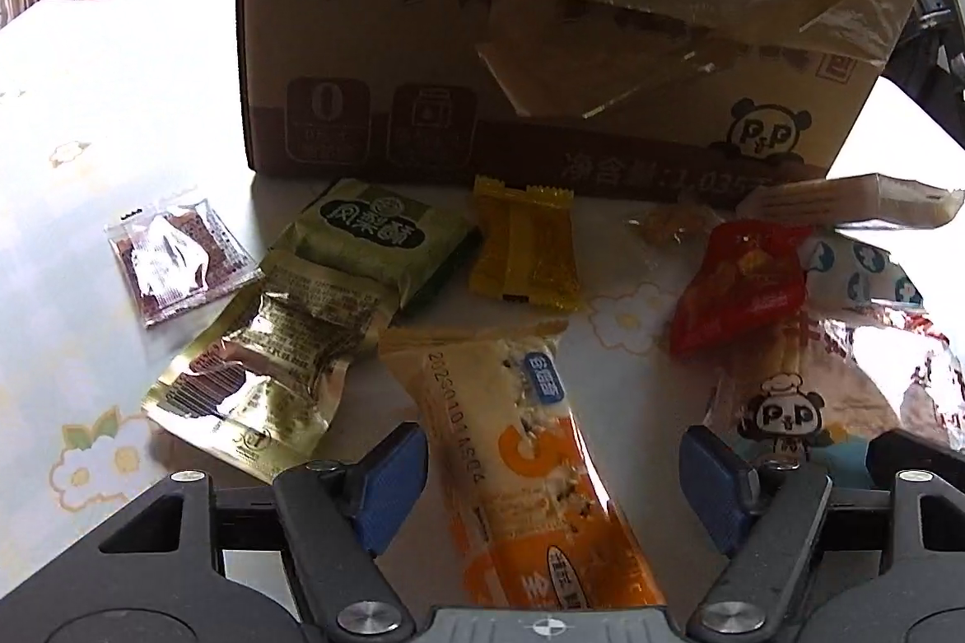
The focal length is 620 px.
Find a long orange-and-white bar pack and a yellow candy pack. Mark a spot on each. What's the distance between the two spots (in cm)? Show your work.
Long orange-and-white bar pack: at (529, 477), depth: about 13.9 cm
Yellow candy pack: at (525, 254), depth: about 23.8 cm
Offset across the image: about 5.7 cm
Depth offset = 23.8 - 13.9 = 9.9 cm
Total distance = sqrt(offset across the image^2 + depth offset^2) = sqrt(5.7^2 + 9.9^2) = 11.4 cm
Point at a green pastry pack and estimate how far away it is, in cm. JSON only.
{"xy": [377, 238], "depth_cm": 21.9}
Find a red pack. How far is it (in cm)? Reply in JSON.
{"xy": [734, 287], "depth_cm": 22.9}
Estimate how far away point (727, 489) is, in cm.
10.5
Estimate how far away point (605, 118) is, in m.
0.260
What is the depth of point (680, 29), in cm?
23.0
